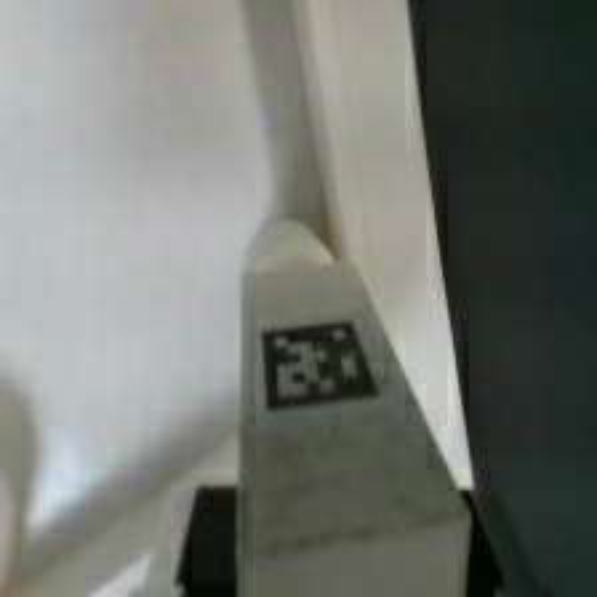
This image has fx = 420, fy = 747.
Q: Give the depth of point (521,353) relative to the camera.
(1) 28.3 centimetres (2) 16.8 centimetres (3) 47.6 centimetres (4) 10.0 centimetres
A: 2
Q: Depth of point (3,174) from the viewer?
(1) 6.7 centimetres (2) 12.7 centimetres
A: 2
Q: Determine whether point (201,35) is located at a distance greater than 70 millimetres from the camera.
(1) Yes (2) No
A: 1
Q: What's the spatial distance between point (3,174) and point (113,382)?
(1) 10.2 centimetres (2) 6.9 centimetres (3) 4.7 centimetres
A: 3
